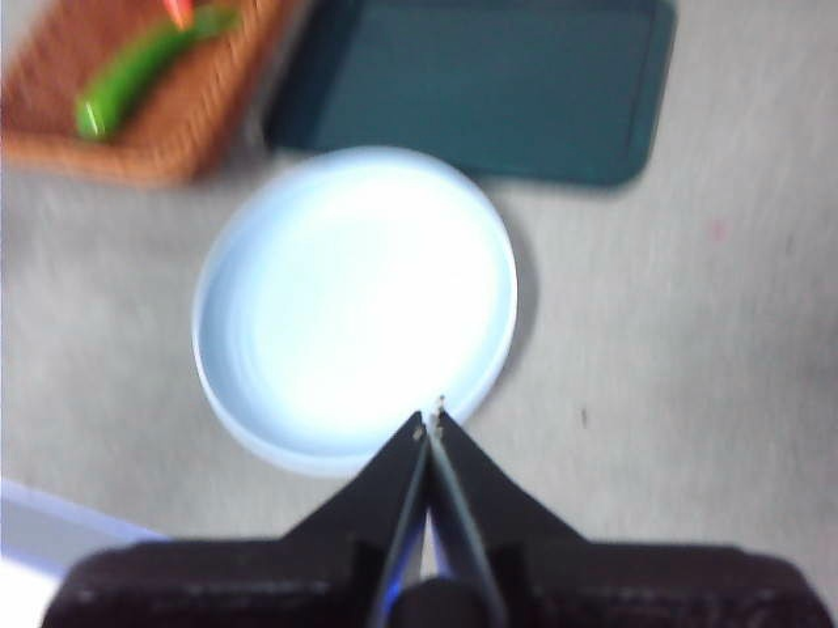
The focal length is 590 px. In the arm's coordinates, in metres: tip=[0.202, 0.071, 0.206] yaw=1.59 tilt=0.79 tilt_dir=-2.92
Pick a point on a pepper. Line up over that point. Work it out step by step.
Pepper: pixel (109, 98)
Going straight down, the gripper lands at: (498, 505)
Gap right in the image ≈ -0.272 m
Gap up in the image ≈ 0.283 m
Image right, in the arm's axes = (cos(yaw), sin(yaw)) = (cos(1.59), sin(1.59)) = (-0.019, 1.000)
Image up, in the arm's axes = (-sin(yaw), cos(yaw)) = (-1.000, -0.019)
Move = gap right × image right + gap up × image up = -0.272 × (-0.019, 1.000) + 0.283 × (-1.000, -0.019) = (-0.278, -0.277) m
Goal = tip + move = (0.202, 0.071) + (-0.278, -0.277) = (-0.076, -0.206) m
Length of the move = √((-0.278)² + (-0.277)²) = 0.392 m
Lined up before moving (within 0.02 m)? 0.392 ≥ 0.02, so no
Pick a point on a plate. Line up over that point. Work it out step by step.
Plate: pixel (356, 295)
Going straight down, the gripper lands at: (498, 505)
Gap right in the image ≈ -0.084 m
Gap up in the image ≈ 0.125 m
Image right, in the arm's axes = (cos(yaw), sin(yaw)) = (cos(1.59), sin(1.59)) = (-0.019, 1.000)
Image up, in the arm's axes = (-sin(yaw), cos(yaw)) = (-1.000, -0.019)
Move = gap right × image right + gap up × image up = -0.084 × (-0.019, 1.000) + 0.125 × (-1.000, -0.019) = (-0.123, -0.086) m
Goal = tip + move = (0.202, 0.071) + (-0.123, -0.086) = (0.079, -0.015) m
Length of the move = √((-0.123)² + (-0.086)²) = 0.150 m
Lined up before moving (within 0.02 m)? 0.150 ≥ 0.02, so no
